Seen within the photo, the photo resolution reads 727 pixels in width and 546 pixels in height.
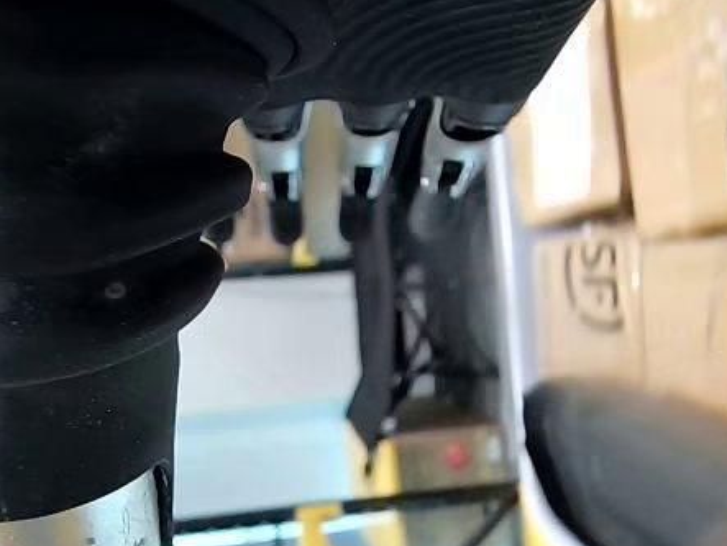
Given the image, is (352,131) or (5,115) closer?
(5,115)

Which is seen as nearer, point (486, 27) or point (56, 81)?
point (56, 81)

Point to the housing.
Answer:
(663, 502)

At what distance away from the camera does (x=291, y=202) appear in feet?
0.55

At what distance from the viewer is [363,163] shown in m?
0.15

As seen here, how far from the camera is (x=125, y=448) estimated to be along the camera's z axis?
7.2 centimetres

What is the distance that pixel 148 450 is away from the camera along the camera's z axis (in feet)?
0.25

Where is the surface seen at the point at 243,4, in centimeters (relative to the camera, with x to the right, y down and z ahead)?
(-1.3, -3.0, 5.5)

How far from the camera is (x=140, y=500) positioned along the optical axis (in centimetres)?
7.7

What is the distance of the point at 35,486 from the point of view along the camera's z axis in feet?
0.21

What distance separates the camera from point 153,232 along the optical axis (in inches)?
2.29

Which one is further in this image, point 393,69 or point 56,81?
point 393,69

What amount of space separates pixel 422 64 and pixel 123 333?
0.206 ft

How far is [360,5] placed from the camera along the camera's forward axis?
0.07m

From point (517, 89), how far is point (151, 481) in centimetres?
9.7

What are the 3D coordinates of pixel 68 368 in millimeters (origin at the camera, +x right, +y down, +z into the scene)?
(-37, 12, 58)

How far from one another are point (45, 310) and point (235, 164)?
0.03 meters
